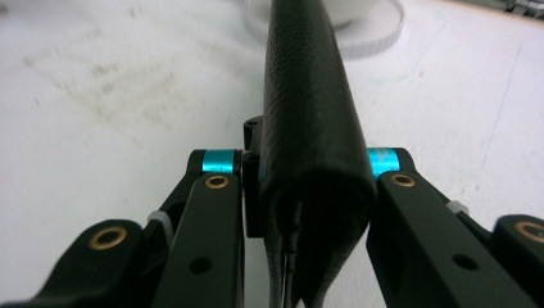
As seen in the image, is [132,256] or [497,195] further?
[497,195]

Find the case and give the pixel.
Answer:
(308,128)

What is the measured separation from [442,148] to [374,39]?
0.405ft

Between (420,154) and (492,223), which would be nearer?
(492,223)

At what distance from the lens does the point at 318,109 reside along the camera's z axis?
0.262 feet

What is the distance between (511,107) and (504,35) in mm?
124

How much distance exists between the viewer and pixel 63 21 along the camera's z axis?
307 millimetres

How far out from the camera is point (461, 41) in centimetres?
27.3

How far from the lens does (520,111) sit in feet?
0.674

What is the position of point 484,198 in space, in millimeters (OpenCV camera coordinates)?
(122, 25, 158)

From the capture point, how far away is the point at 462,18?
0.306 m

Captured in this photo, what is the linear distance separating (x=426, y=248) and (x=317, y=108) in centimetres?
4.4

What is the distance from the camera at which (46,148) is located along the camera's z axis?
18.5 centimetres

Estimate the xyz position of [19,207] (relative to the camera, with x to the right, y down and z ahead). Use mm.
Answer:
(-142, 30, 156)

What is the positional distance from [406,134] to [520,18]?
254 millimetres

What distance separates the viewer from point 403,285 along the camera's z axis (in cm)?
6.3

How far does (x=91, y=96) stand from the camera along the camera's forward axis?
22.0cm

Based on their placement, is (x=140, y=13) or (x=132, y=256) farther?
(x=140, y=13)
